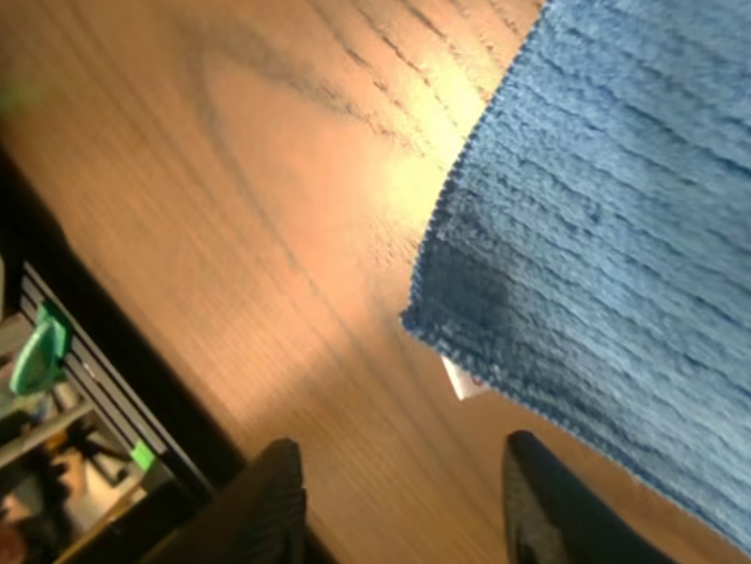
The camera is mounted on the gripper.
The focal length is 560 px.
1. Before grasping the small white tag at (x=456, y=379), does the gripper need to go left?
no
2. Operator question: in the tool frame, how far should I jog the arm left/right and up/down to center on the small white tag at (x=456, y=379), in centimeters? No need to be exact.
right by 2 and down by 3
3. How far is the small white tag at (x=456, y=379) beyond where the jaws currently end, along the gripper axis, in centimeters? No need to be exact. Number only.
7
